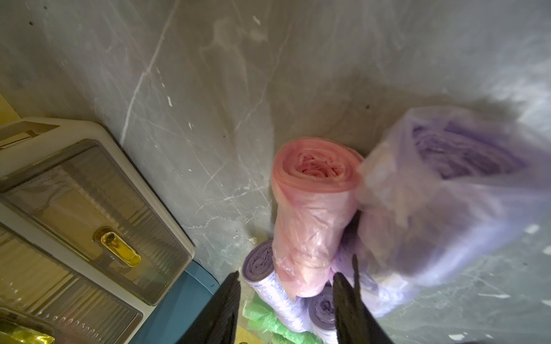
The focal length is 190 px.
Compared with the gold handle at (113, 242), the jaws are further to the right in the image.
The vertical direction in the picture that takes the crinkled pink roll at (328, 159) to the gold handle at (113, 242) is down.
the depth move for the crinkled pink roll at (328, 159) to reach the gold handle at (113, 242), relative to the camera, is farther
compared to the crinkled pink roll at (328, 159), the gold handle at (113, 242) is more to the left in this shot.
